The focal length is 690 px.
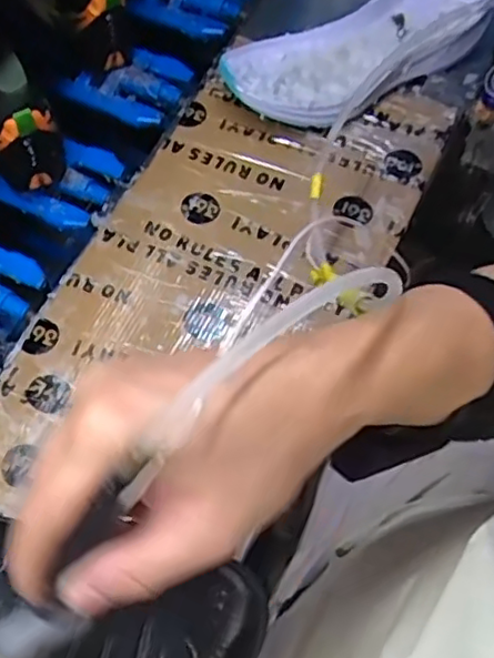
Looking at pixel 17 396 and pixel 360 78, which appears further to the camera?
pixel 360 78

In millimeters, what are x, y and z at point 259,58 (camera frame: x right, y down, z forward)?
(10, -258, 667)

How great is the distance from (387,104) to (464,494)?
37.2 centimetres

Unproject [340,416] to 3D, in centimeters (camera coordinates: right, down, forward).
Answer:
(3.4, 3.3, 26.6)

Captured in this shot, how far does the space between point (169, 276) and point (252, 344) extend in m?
0.38

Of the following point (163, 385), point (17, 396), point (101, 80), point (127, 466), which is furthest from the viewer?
point (101, 80)

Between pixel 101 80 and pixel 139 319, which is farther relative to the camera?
pixel 101 80

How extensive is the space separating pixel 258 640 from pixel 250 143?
457mm

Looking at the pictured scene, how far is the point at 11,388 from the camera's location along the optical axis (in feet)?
1.75

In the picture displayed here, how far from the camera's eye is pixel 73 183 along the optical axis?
0.67 m

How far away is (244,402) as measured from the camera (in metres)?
0.25

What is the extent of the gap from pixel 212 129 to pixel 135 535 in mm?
504

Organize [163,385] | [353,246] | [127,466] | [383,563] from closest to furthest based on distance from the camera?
[127,466] < [163,385] < [383,563] < [353,246]

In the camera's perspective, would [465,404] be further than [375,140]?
No

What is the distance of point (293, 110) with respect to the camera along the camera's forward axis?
63.7 centimetres

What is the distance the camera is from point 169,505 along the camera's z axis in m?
0.24

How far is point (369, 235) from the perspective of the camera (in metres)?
0.62

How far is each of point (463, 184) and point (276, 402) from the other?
597 mm

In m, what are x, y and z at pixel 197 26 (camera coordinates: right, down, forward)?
(-0.060, -0.350, 0.802)

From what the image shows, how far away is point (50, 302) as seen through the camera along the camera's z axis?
56.6cm

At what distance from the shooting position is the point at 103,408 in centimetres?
23.3

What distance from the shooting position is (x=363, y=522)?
1.837 feet

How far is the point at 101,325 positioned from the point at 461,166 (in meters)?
0.43
